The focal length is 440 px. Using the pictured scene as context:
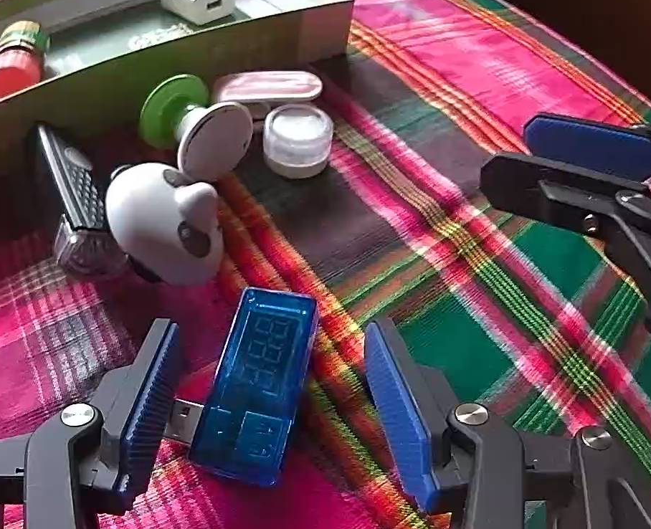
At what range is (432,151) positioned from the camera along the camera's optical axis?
0.632 feet

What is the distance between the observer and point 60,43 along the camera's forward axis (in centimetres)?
21.2

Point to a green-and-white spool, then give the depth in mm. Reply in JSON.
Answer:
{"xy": [193, 125], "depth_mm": 138}

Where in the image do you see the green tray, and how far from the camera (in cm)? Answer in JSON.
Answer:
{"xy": [100, 93], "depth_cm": 15.5}

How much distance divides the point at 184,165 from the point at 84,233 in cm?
4.6

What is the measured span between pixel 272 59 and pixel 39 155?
4.93 inches

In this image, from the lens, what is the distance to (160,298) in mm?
134

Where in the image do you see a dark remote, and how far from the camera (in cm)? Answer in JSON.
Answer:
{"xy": [74, 193], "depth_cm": 12.1}

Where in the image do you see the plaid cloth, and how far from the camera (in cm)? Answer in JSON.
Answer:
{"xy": [451, 72], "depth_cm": 24.0}

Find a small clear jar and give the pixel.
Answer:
[297, 140]

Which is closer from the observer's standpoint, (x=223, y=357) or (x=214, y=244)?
(x=223, y=357)

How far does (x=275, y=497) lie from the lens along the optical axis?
0.106m

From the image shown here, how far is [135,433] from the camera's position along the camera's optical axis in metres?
0.074

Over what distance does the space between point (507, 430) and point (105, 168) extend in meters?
0.167

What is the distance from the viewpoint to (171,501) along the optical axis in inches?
3.93

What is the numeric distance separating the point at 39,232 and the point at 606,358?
219 mm

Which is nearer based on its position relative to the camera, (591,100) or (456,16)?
(591,100)

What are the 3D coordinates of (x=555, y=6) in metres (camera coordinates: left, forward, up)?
(-0.554, 0.793, 0.565)

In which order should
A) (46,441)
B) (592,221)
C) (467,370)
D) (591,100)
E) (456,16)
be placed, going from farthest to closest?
(456,16), (591,100), (467,370), (592,221), (46,441)

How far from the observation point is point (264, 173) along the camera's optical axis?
6.76 inches

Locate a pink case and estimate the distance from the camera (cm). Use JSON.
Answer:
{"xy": [268, 84], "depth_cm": 17.0}

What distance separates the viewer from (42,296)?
0.126 meters

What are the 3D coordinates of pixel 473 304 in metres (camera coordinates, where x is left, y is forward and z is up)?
(-0.052, 0.149, -0.015)
